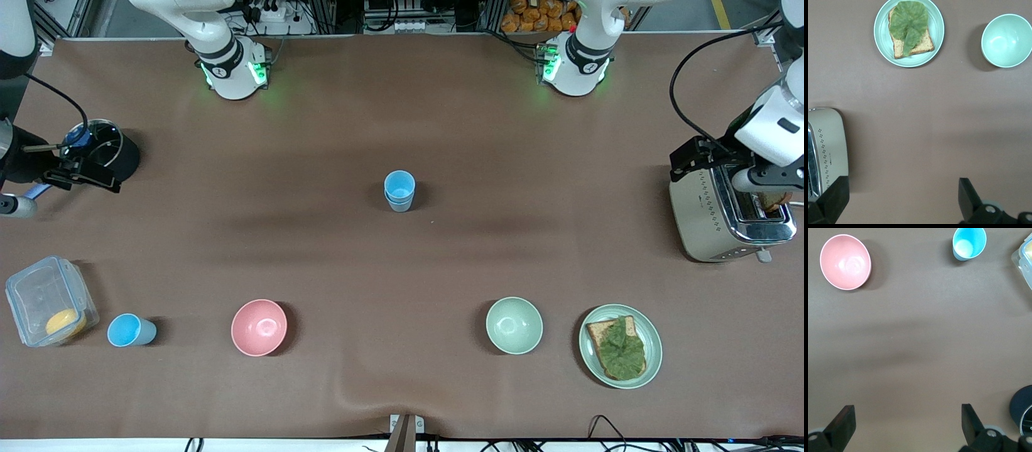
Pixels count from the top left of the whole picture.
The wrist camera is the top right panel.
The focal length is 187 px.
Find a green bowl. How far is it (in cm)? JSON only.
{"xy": [1008, 40], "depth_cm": 52.1}
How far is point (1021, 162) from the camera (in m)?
0.580
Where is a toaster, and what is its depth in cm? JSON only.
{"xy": [809, 154], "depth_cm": 42.4}
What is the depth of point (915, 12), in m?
0.508
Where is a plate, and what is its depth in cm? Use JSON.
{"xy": [936, 31], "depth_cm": 52.9}
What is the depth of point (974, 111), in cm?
56.5
